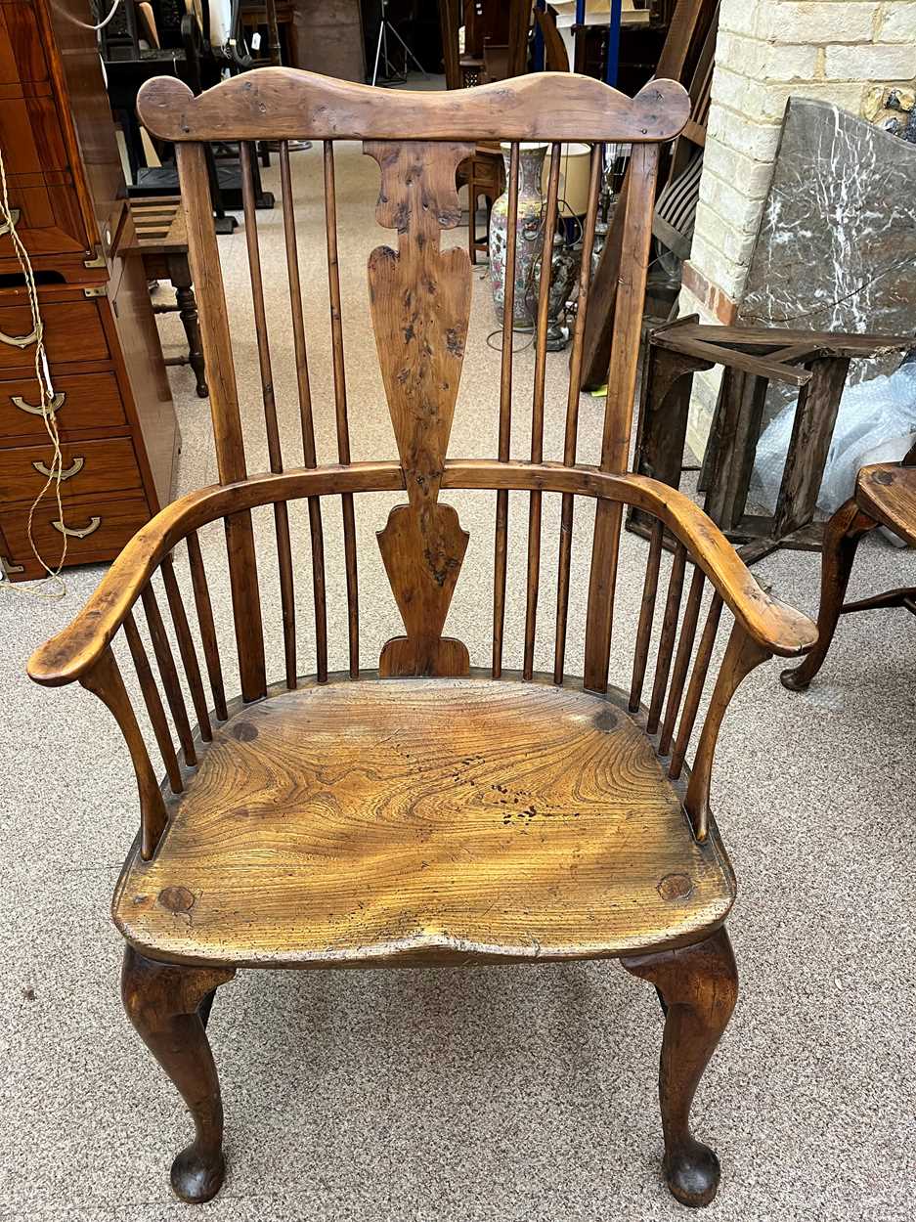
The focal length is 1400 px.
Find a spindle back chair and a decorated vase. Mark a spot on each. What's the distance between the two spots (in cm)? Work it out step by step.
Spindle back chair: at (422, 736), depth: about 154.1 cm
Decorated vase: at (522, 236), depth: about 357.8 cm
Gap across the image: about 111.4 cm
Depth gap = 357.8 - 154.1 = 203.7 cm
Total distance = sqrt(gap across the image^2 + depth gap^2) = sqrt(111.4^2 + 203.7^2) = 232.2 cm
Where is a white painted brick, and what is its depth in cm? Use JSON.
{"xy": [817, 89], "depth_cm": 244.4}
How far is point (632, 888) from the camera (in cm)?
133.0
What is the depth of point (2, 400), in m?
2.322
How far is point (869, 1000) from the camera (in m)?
1.688
